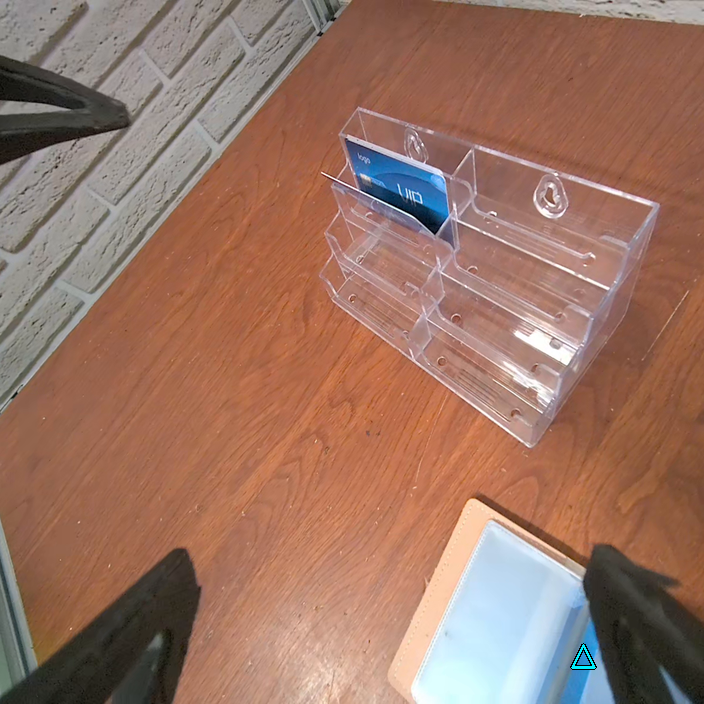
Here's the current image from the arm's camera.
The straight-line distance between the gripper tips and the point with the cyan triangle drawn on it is 0.150 m.
